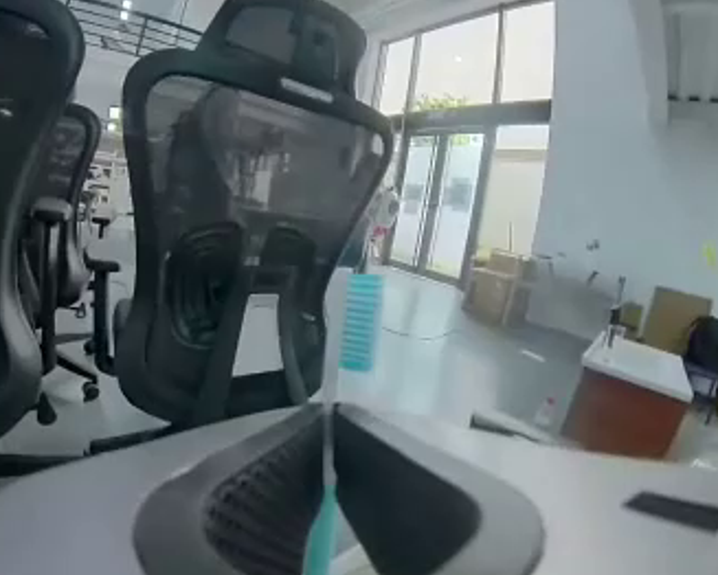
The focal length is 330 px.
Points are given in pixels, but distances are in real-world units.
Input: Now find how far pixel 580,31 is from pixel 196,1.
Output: 5.61 m.
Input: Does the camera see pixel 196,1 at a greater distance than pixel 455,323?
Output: Yes.
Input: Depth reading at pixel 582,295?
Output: 3.20 m.
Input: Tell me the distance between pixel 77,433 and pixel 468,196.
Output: 4.80 m.
